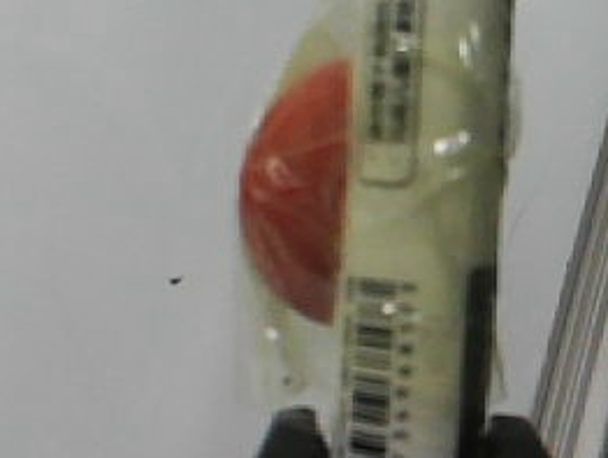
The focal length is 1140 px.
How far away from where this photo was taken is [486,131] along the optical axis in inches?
3.78

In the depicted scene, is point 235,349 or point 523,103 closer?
point 235,349

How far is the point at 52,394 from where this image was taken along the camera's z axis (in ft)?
0.826

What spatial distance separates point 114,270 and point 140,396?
0.097 feet

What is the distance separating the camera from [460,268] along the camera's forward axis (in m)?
0.098

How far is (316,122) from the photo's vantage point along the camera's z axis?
11.2cm

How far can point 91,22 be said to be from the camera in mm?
287

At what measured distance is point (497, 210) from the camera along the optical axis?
3.91 inches

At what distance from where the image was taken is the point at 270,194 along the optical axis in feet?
0.380

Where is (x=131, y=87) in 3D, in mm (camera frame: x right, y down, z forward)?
(-42, -34, 281)

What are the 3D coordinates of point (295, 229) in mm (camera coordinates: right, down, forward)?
(-1, 0, 115)

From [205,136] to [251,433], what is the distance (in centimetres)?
7.2

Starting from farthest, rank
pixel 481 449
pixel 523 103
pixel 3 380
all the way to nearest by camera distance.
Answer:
pixel 523 103
pixel 3 380
pixel 481 449

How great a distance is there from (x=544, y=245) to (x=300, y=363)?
11.7 centimetres

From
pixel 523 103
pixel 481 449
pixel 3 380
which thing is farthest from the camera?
pixel 523 103

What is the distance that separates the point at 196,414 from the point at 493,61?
16.9 cm

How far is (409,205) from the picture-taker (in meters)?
0.097

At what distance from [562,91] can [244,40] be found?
81mm

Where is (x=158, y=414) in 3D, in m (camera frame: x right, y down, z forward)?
(-0.031, 0.039, 0.251)

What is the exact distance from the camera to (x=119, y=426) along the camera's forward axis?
25.0cm

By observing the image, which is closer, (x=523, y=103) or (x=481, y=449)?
(x=481, y=449)

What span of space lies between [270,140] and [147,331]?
0.490ft
